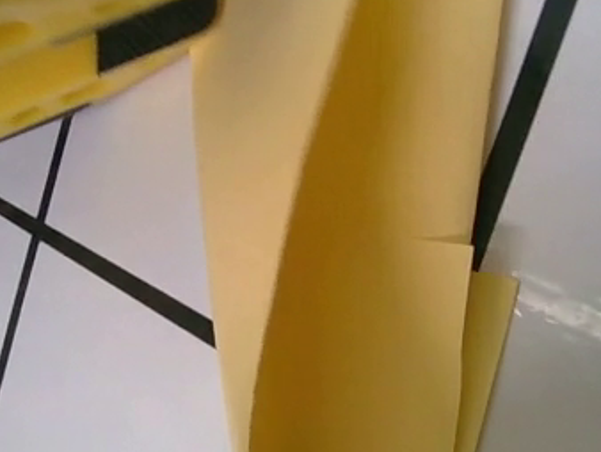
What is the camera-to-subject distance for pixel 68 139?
0.499 feet

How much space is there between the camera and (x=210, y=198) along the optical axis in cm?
11.8

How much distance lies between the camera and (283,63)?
10.8 cm

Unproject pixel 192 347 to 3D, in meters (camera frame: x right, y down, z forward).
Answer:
(-0.019, 0.021, 0.119)

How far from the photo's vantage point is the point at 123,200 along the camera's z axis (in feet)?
0.45

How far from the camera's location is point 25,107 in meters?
0.12

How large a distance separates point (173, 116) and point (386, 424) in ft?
0.23

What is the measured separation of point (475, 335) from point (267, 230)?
0.04 m

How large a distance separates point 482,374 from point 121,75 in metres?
0.08

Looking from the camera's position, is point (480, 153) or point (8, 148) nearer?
point (480, 153)

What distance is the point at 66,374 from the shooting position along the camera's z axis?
141 mm

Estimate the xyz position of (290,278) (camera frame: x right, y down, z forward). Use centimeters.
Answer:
(-0.2, 0.8, 10.4)

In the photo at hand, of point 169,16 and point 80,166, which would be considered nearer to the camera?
point 169,16

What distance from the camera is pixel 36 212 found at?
0.16 meters

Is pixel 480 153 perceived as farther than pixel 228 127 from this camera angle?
No

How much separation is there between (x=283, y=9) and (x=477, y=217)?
1.72 inches

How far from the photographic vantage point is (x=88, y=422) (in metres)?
0.13

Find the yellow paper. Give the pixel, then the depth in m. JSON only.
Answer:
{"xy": [360, 278], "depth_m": 0.097}
